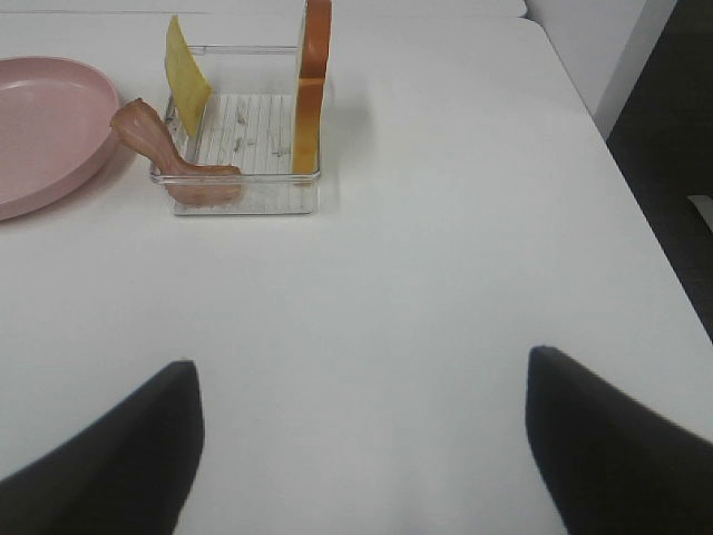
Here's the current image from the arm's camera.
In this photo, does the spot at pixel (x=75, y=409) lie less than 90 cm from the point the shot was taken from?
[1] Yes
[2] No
1
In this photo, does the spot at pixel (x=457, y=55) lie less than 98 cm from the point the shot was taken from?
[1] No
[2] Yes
2
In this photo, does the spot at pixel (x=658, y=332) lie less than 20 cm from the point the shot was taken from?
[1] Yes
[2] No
2
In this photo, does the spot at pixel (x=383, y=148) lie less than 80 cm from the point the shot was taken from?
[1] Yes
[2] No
1
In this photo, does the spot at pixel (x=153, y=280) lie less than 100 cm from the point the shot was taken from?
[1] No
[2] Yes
2
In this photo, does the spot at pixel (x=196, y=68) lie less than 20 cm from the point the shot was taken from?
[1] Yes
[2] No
2
